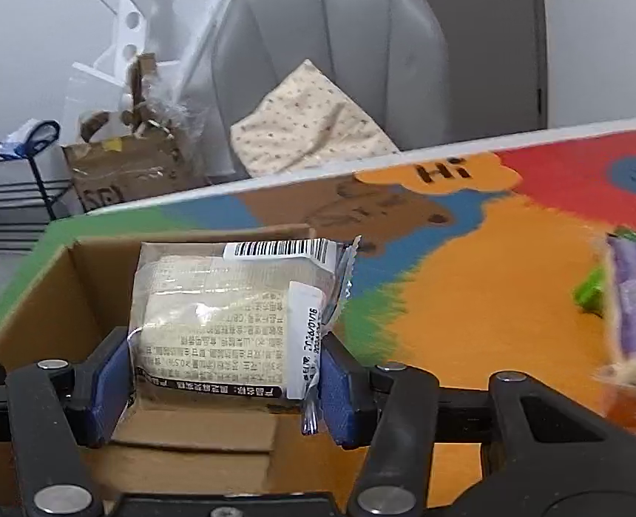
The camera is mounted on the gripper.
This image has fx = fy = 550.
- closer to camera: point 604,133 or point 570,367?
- It looks like point 570,367 is nearer.
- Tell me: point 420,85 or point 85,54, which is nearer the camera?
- It looks like point 420,85 is nearer.
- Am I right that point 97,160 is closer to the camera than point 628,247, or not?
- nope
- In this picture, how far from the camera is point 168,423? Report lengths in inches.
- Depth: 12 inches.
